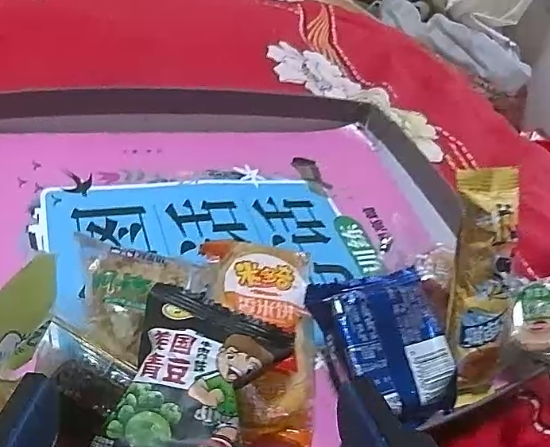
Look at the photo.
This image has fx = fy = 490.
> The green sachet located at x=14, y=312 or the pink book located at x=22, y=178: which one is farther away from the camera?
the pink book
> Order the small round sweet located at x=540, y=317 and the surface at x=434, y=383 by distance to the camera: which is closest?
the surface at x=434, y=383
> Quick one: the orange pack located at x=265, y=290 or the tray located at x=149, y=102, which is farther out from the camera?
the tray
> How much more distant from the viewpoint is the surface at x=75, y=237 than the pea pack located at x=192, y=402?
89mm
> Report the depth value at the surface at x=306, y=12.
588mm
